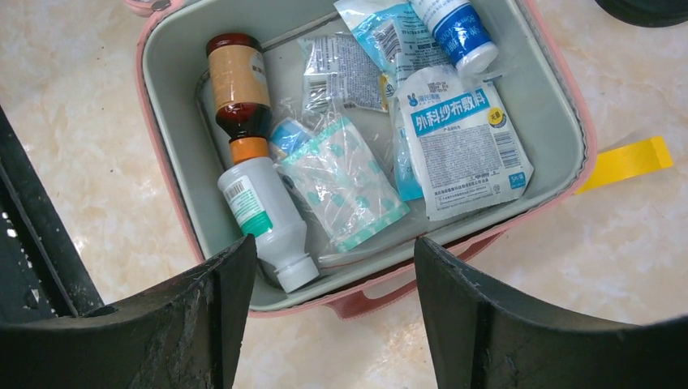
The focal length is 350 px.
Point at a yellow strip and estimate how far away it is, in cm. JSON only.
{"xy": [625, 162], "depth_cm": 27.1}
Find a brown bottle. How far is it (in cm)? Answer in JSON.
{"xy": [237, 81], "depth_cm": 26.5}
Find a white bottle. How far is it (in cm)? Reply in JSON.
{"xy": [263, 214], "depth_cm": 24.8}
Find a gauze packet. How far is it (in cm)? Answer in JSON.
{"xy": [458, 142], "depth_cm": 25.0}
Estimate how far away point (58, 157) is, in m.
0.33
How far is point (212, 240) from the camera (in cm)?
23.1
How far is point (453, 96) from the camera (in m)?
0.26
